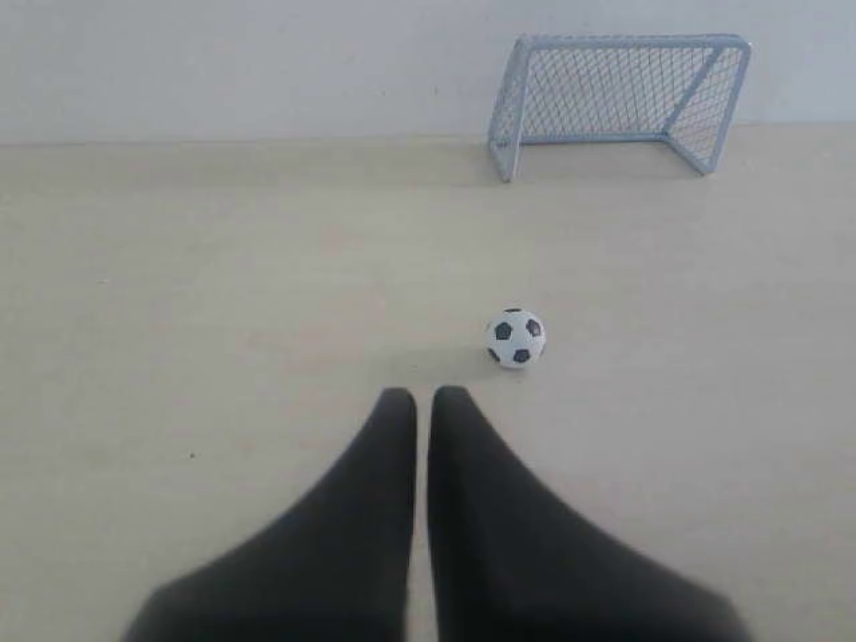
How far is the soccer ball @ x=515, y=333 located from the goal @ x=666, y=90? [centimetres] My estimate is 42.6 centimetres.
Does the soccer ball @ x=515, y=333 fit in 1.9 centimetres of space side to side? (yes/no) No.
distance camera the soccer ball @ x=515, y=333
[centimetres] The soccer ball @ x=515, y=333 sits about 37.4 centimetres away.
